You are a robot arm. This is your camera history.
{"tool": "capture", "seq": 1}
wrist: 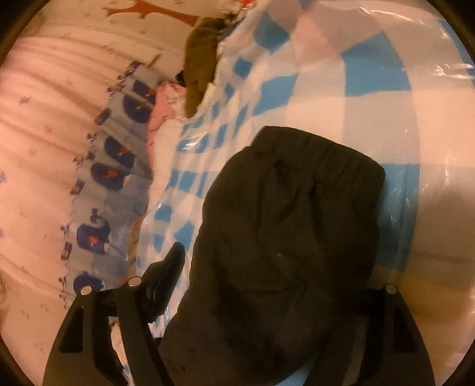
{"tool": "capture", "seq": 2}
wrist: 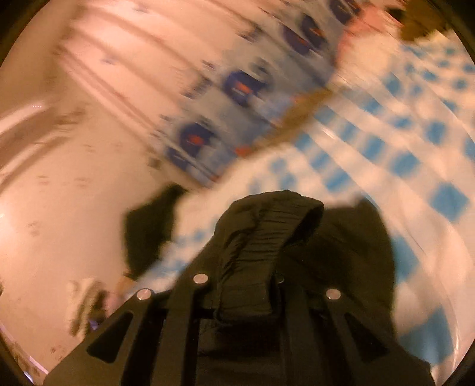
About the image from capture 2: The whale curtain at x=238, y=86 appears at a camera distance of 767mm.
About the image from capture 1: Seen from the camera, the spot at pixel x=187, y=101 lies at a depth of 740mm.
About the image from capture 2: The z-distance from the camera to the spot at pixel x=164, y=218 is 971mm.
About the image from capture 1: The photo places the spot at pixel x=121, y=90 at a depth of 790mm.
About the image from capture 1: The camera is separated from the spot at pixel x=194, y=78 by 674mm.
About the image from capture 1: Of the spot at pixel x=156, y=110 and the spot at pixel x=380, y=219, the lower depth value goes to the spot at pixel x=380, y=219.
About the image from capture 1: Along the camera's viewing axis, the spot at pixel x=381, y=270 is 81mm out.
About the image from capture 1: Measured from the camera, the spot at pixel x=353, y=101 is 124mm away.
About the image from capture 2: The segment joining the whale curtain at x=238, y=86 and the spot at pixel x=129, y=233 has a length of 1020mm.
